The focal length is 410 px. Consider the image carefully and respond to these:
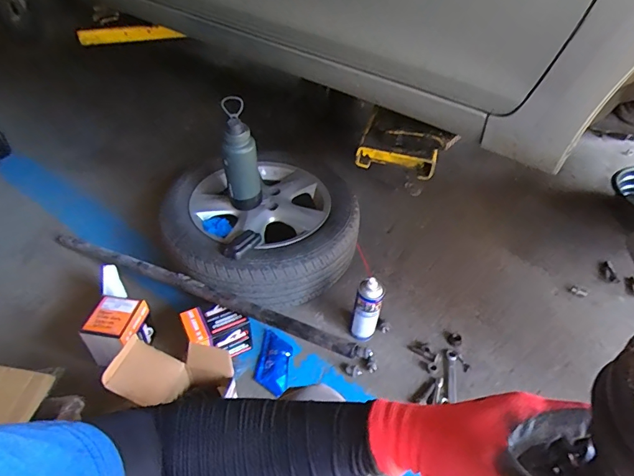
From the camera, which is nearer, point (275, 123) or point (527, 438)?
point (527, 438)

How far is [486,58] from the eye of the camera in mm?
764

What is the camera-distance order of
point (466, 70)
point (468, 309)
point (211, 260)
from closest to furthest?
point (466, 70) < point (211, 260) < point (468, 309)

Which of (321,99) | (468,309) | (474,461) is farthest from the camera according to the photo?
(321,99)

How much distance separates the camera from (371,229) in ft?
4.735

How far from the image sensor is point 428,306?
3.905 feet

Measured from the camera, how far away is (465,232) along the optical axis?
4.520ft

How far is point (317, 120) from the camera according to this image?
1603mm

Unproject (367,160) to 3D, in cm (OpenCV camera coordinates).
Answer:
(12.0, -18.5, 97.1)

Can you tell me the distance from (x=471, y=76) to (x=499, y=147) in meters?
0.161

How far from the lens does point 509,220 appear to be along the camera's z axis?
4.567 feet

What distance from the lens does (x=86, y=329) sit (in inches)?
35.67

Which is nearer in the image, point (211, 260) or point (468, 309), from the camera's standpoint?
point (211, 260)

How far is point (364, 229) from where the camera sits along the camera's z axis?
4.724ft

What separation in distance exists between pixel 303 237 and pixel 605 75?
29.26 inches

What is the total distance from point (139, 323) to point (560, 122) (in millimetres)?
937

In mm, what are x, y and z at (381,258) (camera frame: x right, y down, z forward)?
(212, 69, 1349)

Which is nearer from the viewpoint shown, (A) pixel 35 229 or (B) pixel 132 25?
(A) pixel 35 229

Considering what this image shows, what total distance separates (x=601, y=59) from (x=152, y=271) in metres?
1.075

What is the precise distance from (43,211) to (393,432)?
1.457 metres

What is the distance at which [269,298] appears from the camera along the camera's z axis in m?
1.071

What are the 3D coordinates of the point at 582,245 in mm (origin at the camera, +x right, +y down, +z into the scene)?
(828, 22, 1273)

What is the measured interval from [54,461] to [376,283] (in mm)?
772
